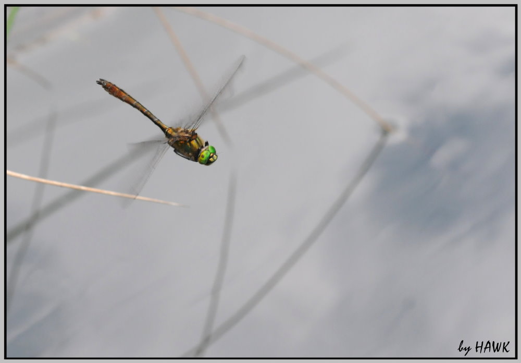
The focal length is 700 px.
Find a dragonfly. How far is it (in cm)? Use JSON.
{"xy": [177, 133], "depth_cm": 24.0}
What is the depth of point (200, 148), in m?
0.247
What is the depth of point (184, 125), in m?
0.240
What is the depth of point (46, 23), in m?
0.257
